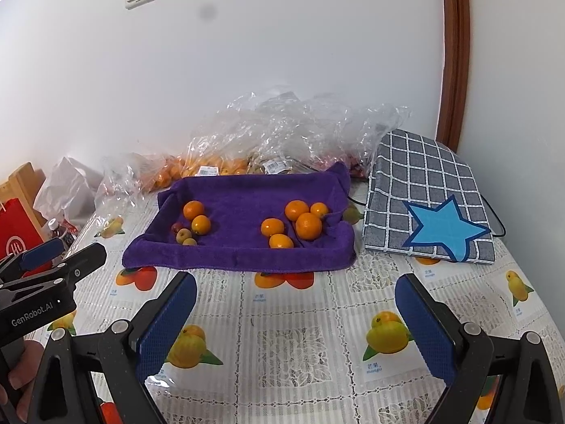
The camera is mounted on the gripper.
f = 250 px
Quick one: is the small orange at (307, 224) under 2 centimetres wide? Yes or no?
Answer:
No
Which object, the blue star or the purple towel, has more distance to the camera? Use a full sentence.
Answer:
Of the two, the blue star and the purple towel, the farther is the purple towel.
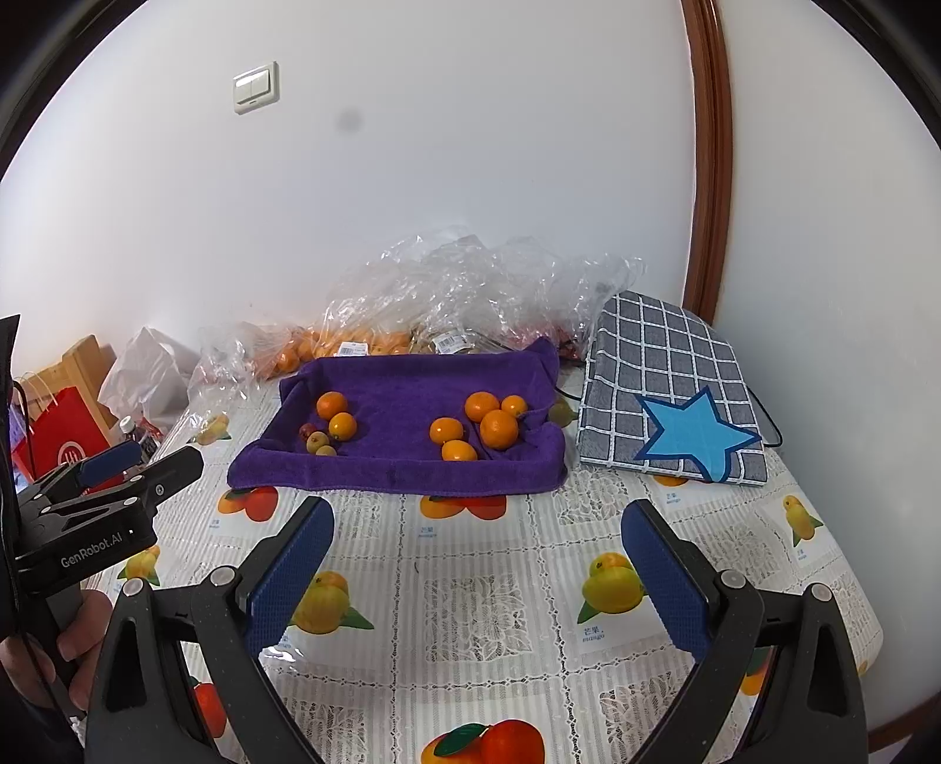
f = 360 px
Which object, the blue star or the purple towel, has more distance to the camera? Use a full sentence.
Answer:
Of the two, the blue star and the purple towel, the farther is the purple towel.
